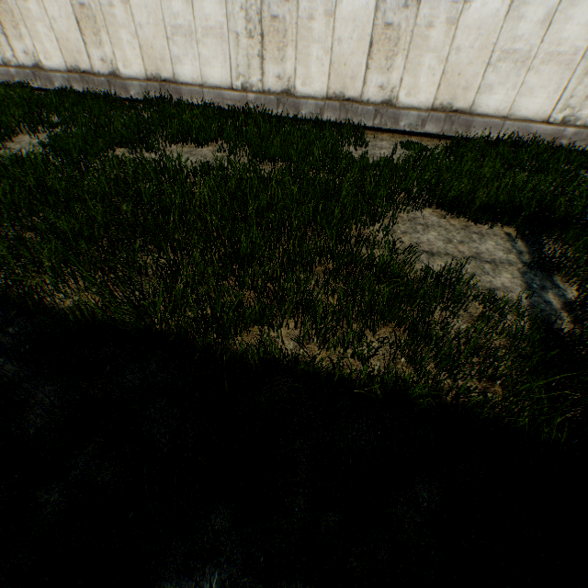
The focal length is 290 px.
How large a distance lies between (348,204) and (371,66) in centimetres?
738

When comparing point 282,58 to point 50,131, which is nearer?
point 50,131

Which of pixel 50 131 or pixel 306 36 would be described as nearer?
pixel 50 131

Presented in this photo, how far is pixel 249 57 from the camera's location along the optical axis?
10516 millimetres

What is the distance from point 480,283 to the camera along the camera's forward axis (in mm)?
4457

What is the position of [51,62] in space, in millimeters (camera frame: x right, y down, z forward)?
(-10119, -9697, 12289)

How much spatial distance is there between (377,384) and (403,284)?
1.83m

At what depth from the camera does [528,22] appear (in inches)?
330

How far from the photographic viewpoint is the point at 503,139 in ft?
30.3

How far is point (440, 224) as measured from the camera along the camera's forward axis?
580 cm

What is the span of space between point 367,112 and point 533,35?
4.88m

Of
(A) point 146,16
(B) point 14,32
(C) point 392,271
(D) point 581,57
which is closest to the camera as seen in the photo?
(C) point 392,271

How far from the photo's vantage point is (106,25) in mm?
10961

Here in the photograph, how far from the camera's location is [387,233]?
511cm

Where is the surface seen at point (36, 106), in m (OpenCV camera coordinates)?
(-8.53, -6.22, 9.73)

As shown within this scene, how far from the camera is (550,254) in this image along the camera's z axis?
15.7 ft

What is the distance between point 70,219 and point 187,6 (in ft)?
32.9

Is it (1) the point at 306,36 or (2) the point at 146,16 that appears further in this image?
(2) the point at 146,16

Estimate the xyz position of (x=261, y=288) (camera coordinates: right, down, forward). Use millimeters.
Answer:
(-418, -76, 3766)

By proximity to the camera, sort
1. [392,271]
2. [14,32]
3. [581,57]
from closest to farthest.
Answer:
1. [392,271]
2. [581,57]
3. [14,32]

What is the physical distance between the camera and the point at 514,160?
8.58 metres

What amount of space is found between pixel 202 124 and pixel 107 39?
6299 mm

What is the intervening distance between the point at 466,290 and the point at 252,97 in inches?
438
